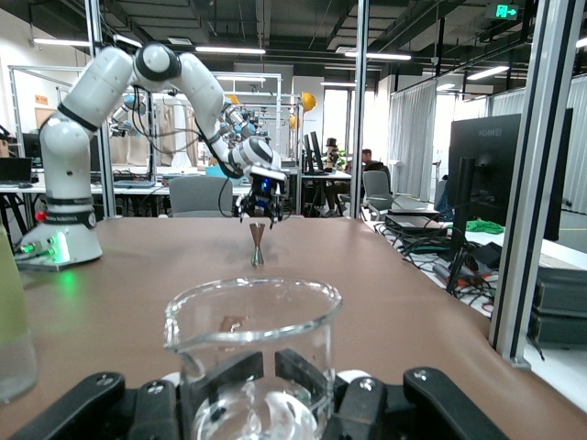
<question>What's the depth of the surface at 169,379 in this frame? No need to be exact.</question>
<answer>127 mm</answer>
<question>Under 1000 mm from the camera, the surface at 569,368? (yes/no)</question>
<answer>Yes</answer>
<question>From where the camera stands, is the surface at 77,264 or the surface at 547,153 closer?</question>
<answer>The surface at 547,153</answer>
